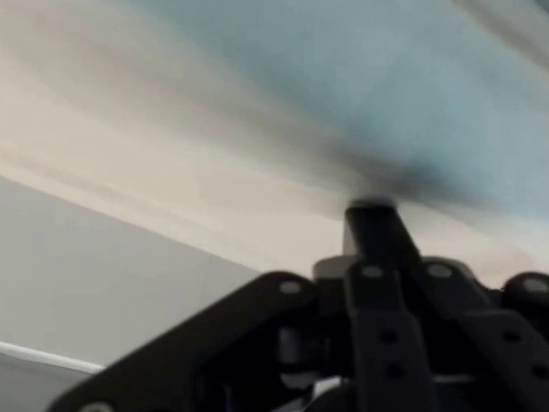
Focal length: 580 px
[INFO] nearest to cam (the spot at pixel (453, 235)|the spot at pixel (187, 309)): The spot at pixel (453, 235)
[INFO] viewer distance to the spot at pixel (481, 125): 0.15 m
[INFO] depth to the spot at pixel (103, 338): 0.35 m
